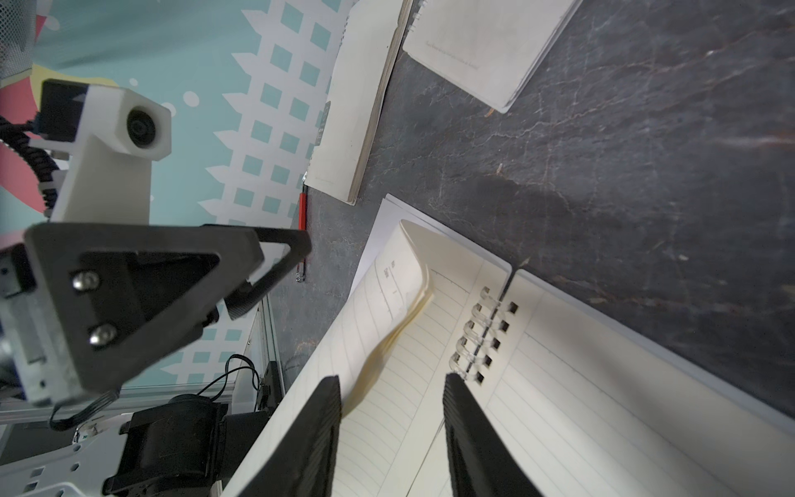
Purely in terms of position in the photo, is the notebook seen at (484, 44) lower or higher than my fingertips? Higher.
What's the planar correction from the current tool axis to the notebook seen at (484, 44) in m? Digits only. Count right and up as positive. (+0.062, +0.115)
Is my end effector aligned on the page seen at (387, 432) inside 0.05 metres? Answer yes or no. No.
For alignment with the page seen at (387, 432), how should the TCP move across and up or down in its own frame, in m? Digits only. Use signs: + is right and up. (-0.003, -0.106)
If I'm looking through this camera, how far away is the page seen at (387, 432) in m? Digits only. 0.191
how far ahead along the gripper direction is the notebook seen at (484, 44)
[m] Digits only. 0.163
